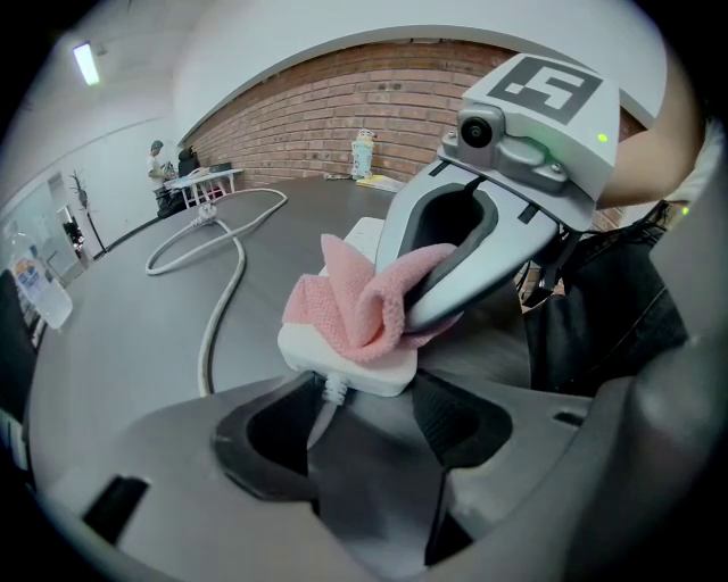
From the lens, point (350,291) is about 11 cm away.
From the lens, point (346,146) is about 75 cm away.
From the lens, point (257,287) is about 16 cm away.
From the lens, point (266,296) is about 15 cm away.
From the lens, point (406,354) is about 11 cm away.
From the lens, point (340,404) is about 9 cm away.
